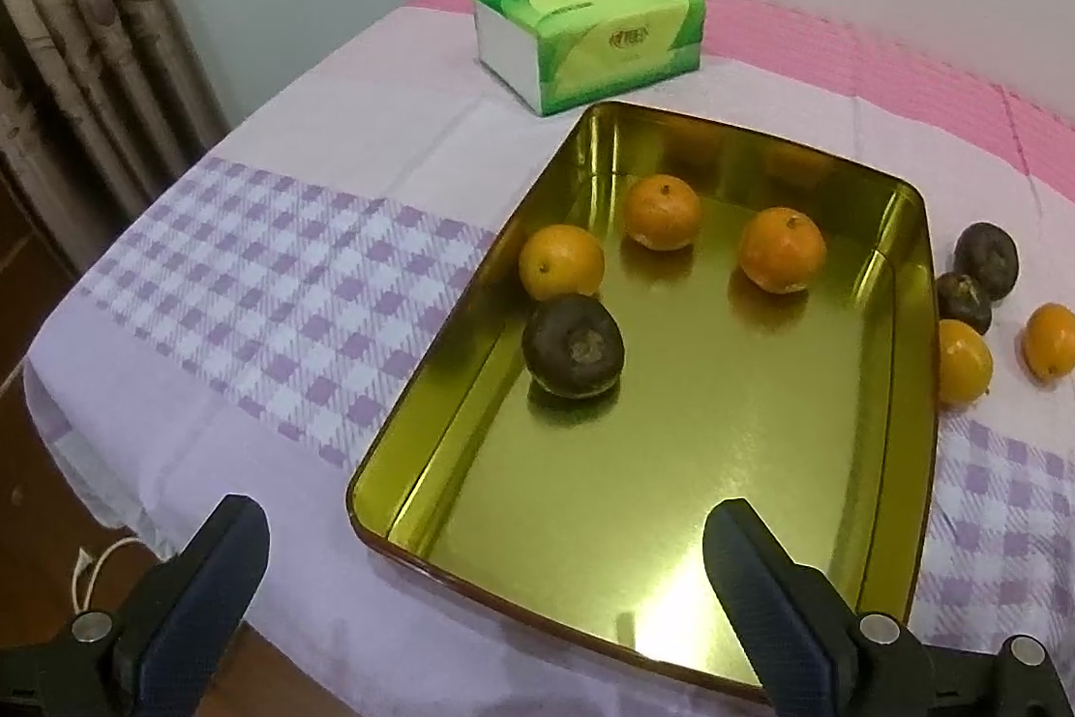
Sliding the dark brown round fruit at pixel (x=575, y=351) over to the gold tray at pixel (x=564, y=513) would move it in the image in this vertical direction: down.
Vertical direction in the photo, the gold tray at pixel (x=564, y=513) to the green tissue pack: up.
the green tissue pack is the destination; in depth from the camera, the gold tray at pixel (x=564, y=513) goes farther
